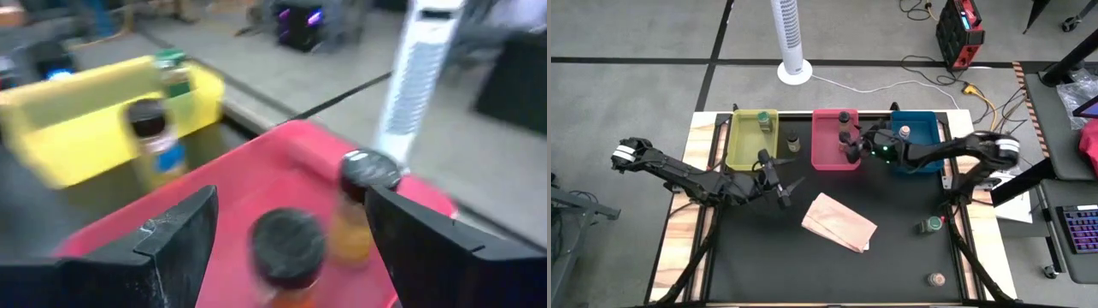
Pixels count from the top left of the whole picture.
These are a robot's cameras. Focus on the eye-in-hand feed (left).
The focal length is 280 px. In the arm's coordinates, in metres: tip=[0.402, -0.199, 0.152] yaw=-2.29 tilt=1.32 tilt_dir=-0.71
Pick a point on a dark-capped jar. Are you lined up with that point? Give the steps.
Dark-capped jar: pixel (286, 251)
Where the gripper would land if lowered vertically: (292, 279)
Offset right in the image ≈ -0.002 m
Offset up in the image ≈ 0.016 m
Image right, in the arm's axes = (cos(yaw), sin(yaw)) = (cos(-2.29), sin(-2.29)) = (-0.659, -0.752)
Image up, in the arm's axes = (-sin(yaw), cos(yaw)) = (0.752, -0.659)
Move = offset right × image right + offset up × image up = -0.002 × (-0.659, -0.752) + 0.016 × (0.752, -0.659) = (0.013, -0.009) m
New position = tip + move = (0.402, -0.199) + (0.013, -0.009) = (0.415, -0.208) m
Length of the move = √(0.013² + (-0.009)²) = 0.016 m
Lined up (within 0.02 m)? 0.016 < 0.02, so yes
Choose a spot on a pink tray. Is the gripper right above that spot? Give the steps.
Pink tray: pixel (256, 185)
Where the gripper would land if lowered vertically: (292, 279)
Offset right in the image ≈ -0.030 m
Offset up in the image ≈ 0.162 m
Image right, in the arm's axes = (cos(yaw), sin(yaw)) = (cos(-2.29), sin(-2.29)) = (-0.659, -0.752)
Image up, in the arm's axes = (-sin(yaw), cos(yaw)) = (0.752, -0.659)
Move = offset right × image right + offset up × image up = -0.030 × (-0.659, -0.752) + 0.162 × (0.752, -0.659) = (0.142, -0.084) m
New position = tip + move = (0.402, -0.199) + (0.142, -0.084) = (0.544, -0.283) m
Length of the move = √(0.142² + (-0.084)²) = 0.165 m
Lined up (within 0.02 m)? 0.165 ≥ 0.02, so no
